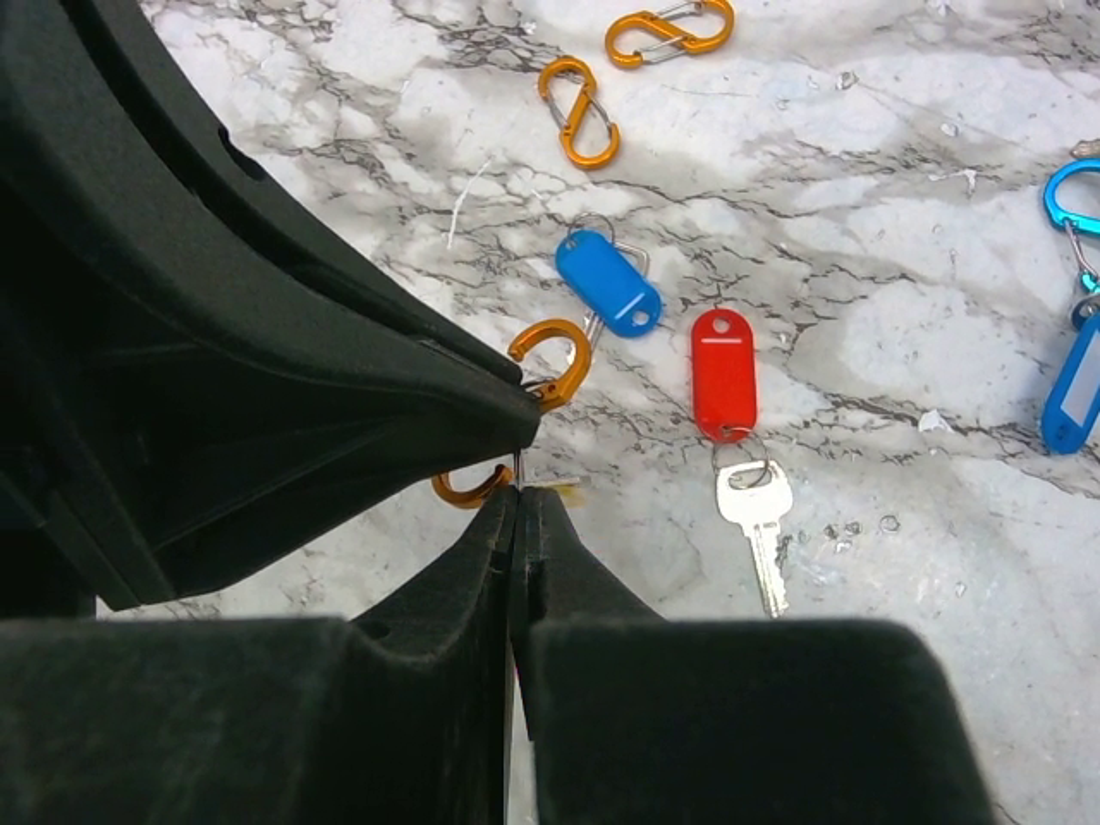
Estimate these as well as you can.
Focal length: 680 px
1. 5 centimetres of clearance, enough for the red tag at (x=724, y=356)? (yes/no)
Yes.
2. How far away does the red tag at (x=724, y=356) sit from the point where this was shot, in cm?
24 centimetres.
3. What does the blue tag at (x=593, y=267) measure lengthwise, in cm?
5 centimetres.
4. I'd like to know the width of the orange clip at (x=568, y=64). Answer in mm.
19 millimetres.
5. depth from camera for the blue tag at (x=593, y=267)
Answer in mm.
253 millimetres.
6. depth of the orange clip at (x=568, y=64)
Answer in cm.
27 centimetres.
